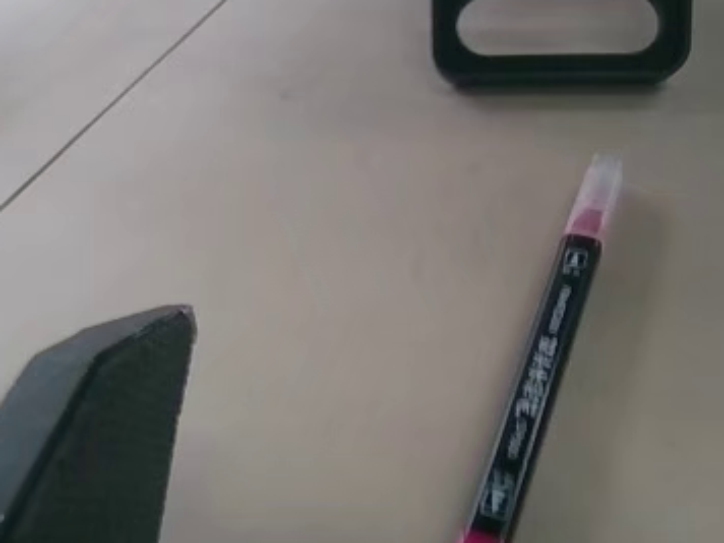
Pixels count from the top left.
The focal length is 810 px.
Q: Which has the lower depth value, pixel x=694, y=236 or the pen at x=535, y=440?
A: the pen at x=535, y=440
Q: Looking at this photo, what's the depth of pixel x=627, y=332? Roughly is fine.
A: 17 cm
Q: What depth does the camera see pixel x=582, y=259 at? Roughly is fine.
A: 18 cm
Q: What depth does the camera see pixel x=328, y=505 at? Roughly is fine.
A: 14 cm
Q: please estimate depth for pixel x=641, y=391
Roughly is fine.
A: 15 cm
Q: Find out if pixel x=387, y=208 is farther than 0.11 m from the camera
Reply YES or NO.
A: YES
